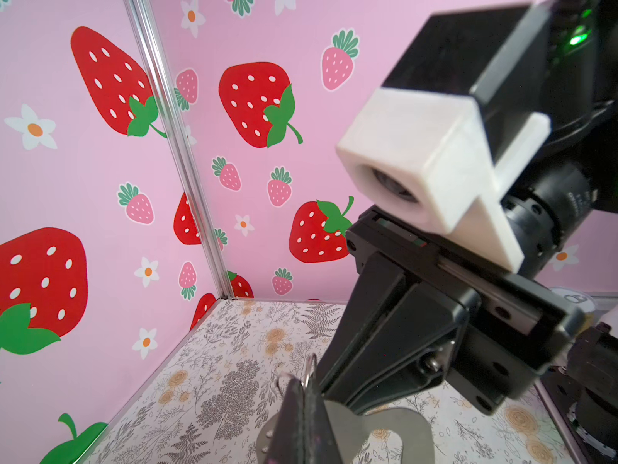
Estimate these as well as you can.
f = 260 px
whether the surface at (361, 313) is farther from the viewer than the surface at (0, 80)

no

distance from camera to the surface at (83, 310)?

About 18.2 inches from the camera.

Does the surface at (510, 444) lie beyond 30 inches of the camera?

no

